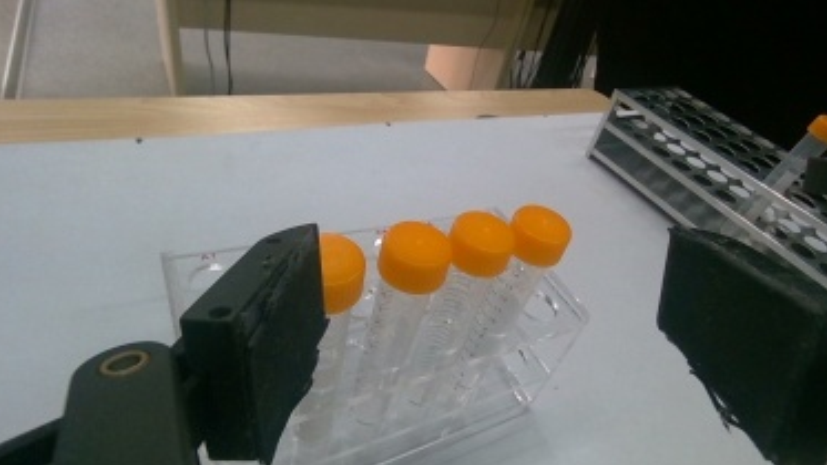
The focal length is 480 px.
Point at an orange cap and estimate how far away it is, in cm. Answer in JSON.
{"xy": [415, 244], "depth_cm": 13.9}
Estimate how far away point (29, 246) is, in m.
0.251
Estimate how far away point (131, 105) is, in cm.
40.6
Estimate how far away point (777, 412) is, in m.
0.072
